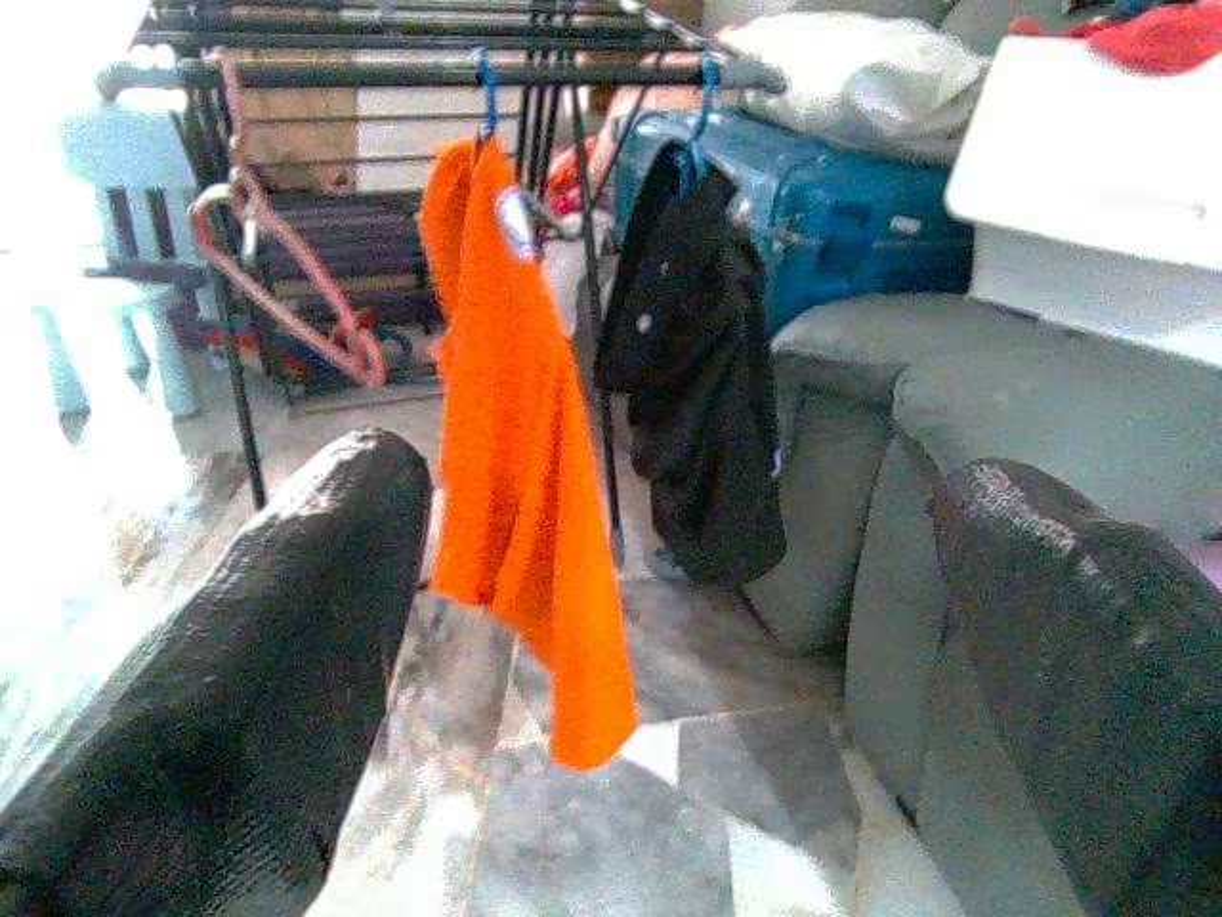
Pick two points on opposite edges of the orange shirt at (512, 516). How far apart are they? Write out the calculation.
Physical span ≈ 53.0 cm
Edge pixels: (448, 145), (555, 761)
Span in the image = sqrt((555 - 448)^2 + (761 - 145)^2) = 625 px
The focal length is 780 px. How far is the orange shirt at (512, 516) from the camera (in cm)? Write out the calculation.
Depth = focal length * physical span / span in the image = 780 * 53.0 / 625 = 66.1 cm
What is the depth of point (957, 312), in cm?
87.9
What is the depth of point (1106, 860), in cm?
7.0
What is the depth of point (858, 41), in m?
1.02
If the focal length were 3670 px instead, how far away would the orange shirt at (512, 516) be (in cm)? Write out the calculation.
Depth = focal length * physical span / span in the image = 3670 * 53.0 / 625 = 311.2 cm
